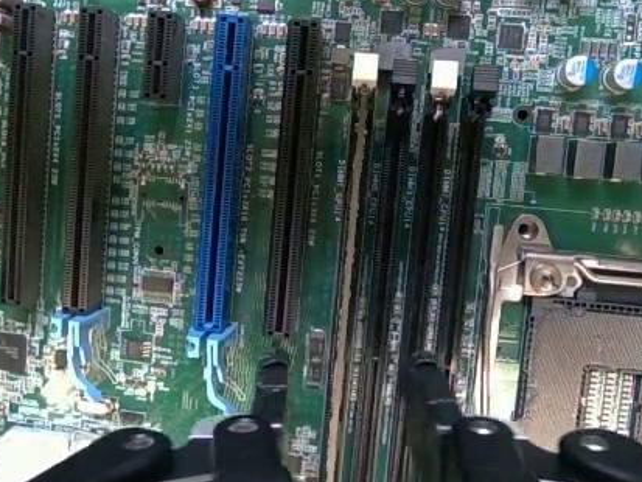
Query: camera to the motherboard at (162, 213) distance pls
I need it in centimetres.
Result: Roughly 18.4 cm from the viewpoint.
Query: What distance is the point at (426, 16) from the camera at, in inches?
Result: About 6.8 in from the camera.
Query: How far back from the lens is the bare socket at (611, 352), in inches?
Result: Estimated at 7.0 in.
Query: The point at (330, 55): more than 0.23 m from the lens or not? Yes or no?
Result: no
